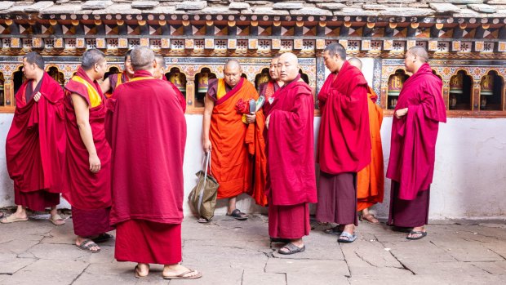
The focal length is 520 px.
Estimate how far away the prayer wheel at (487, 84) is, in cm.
598.8
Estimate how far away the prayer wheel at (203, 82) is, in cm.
602.7
